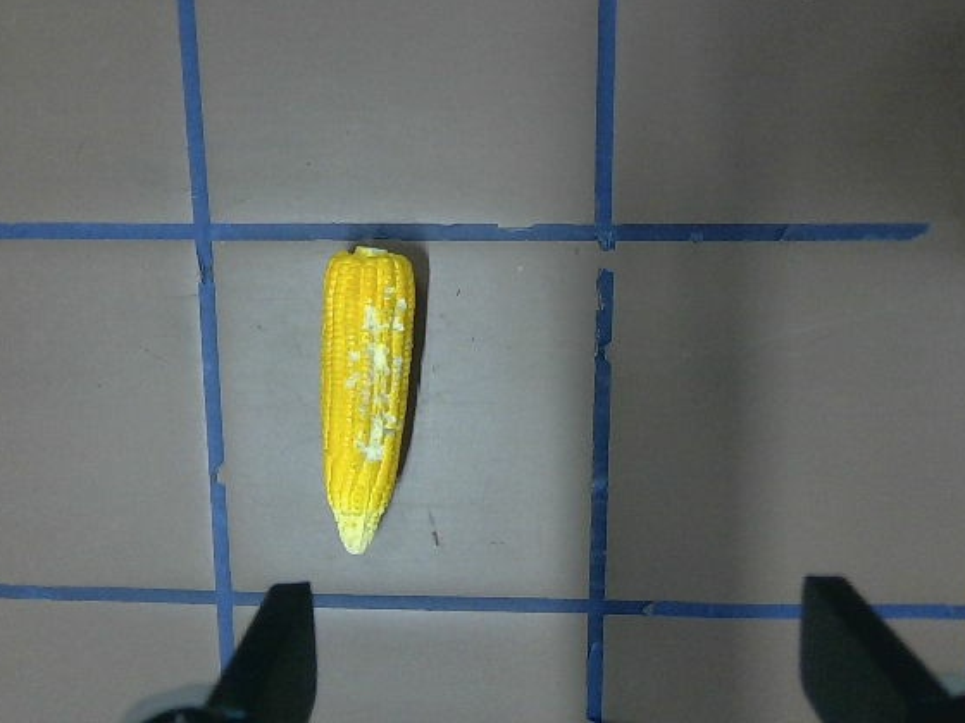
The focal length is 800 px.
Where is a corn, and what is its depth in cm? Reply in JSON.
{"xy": [371, 283], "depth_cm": 43.7}
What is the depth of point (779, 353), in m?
0.475
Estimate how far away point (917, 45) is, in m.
0.440
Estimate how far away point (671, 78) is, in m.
0.449
